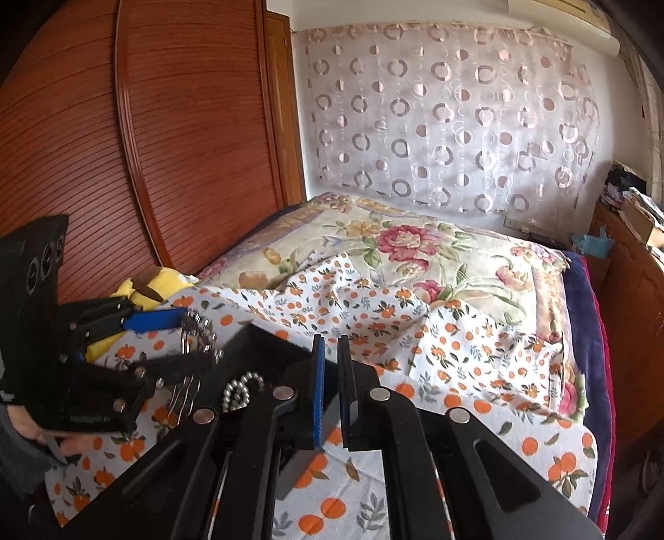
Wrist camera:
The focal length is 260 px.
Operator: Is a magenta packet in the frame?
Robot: No
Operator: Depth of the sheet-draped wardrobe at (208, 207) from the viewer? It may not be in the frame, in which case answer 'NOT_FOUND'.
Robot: NOT_FOUND
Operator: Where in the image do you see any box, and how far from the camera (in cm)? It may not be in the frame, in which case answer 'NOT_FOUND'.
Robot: (257, 349), 26.9cm
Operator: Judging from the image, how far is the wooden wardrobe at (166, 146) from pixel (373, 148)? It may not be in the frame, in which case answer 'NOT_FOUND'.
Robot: ~155.4cm
